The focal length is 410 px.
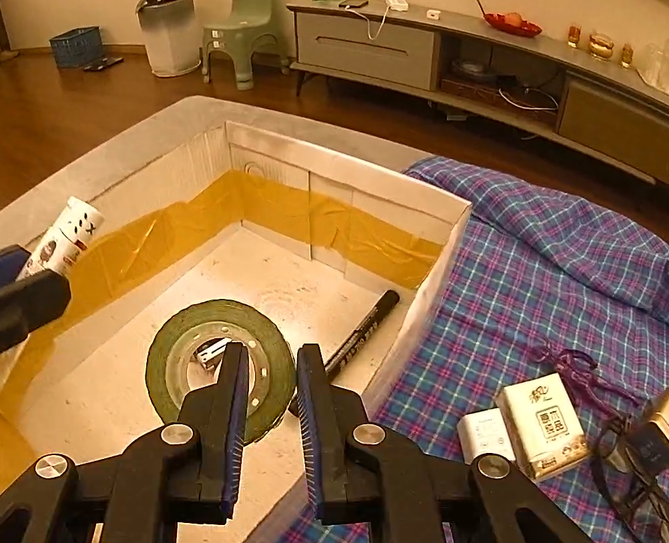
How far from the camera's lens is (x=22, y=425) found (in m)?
0.24

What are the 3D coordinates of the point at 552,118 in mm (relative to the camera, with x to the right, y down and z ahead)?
(805, -526, 1258)

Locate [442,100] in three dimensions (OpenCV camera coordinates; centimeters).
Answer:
(41.9, -61.9, 139.3)

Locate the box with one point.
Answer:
(431, 257)

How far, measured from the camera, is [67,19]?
249.6 cm

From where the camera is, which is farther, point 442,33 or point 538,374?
point 442,33

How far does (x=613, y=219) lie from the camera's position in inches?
16.94

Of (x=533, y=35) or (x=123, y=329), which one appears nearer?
(x=123, y=329)

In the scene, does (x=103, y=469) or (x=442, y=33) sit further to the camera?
(x=442, y=33)

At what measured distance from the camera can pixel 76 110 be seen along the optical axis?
1.82m

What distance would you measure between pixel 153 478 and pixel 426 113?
1.80 m

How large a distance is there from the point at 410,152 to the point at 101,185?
1.391ft

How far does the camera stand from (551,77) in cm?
135.0

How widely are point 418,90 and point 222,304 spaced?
4.983ft

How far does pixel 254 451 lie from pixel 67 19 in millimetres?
3899

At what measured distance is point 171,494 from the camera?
0.06 m

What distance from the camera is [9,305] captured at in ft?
0.32

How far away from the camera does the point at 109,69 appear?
2.29 metres
